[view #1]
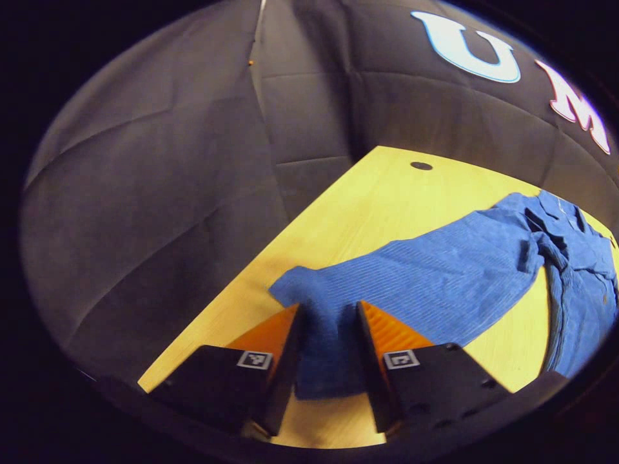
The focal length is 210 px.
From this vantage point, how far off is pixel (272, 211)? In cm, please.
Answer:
66.2 cm.
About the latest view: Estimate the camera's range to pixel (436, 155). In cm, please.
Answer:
45.6 cm.
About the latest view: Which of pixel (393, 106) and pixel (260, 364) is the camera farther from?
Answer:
Pixel (393, 106).
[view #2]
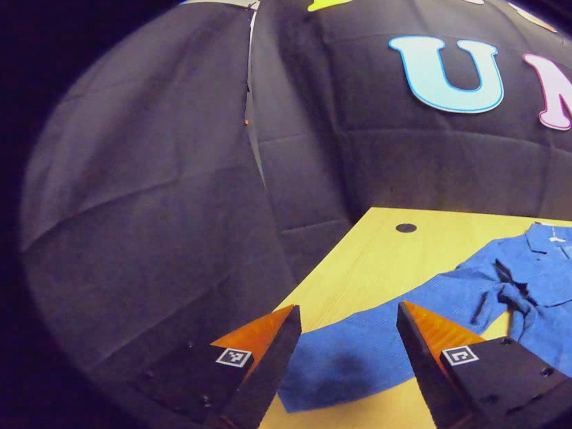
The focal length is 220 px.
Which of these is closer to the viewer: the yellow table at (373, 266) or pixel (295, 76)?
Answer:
The yellow table at (373, 266).
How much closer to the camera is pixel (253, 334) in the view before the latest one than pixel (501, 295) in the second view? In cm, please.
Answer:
8.7 cm.
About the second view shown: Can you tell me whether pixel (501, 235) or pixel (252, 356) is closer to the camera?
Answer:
Pixel (252, 356).
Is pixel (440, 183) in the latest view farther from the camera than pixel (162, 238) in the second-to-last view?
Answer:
Yes.
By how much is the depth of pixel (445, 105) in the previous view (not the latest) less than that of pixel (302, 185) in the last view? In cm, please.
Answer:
37.6 cm.
